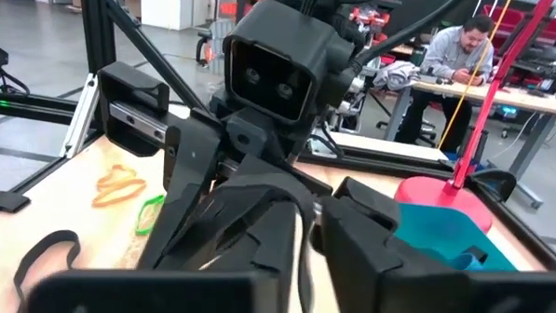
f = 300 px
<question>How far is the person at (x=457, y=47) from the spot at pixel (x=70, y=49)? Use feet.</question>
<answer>13.5 ft.</answer>
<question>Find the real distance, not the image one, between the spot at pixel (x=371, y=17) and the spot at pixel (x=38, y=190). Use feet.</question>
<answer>6.5 ft.</answer>
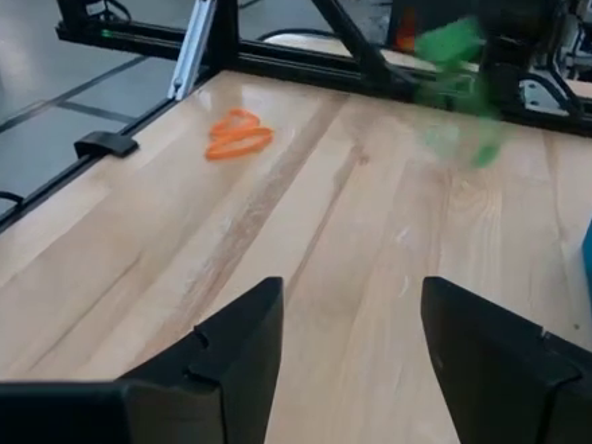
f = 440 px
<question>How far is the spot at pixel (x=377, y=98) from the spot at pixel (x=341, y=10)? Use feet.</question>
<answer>0.4 ft.</answer>
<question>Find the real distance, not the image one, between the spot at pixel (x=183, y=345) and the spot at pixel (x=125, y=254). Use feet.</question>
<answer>0.9 ft.</answer>
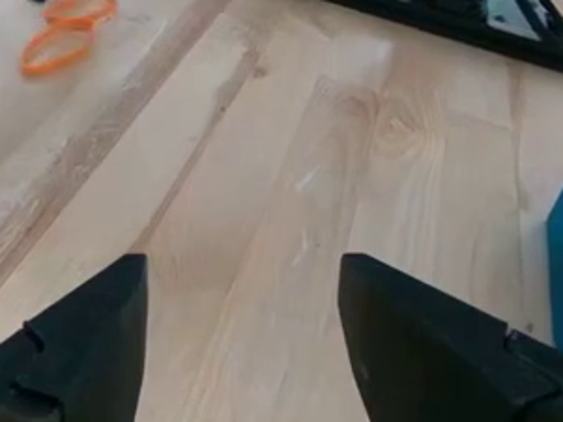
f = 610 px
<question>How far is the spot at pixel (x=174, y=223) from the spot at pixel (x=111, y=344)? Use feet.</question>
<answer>0.8 ft.</answer>
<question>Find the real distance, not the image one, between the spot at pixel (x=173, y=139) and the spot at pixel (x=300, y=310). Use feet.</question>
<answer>0.4 ft.</answer>
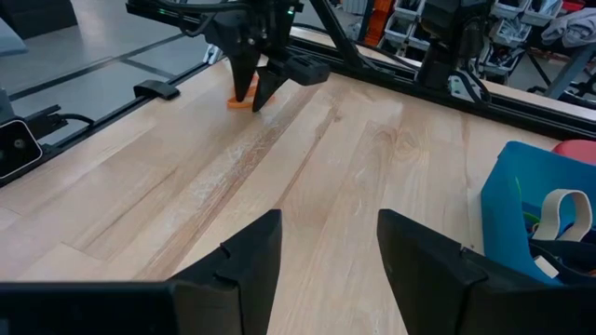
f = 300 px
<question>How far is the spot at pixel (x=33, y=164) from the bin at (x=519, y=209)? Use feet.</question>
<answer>1.4 ft.</answer>
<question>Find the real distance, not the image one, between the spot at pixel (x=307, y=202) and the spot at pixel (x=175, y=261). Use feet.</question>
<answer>0.4 ft.</answer>
